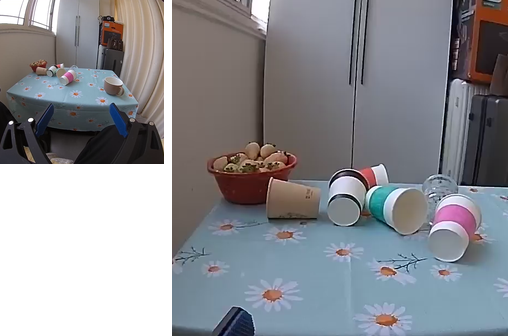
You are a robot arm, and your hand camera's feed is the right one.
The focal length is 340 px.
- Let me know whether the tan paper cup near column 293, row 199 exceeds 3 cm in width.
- yes
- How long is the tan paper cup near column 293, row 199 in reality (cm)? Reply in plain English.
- I'd guess 8.6 cm.
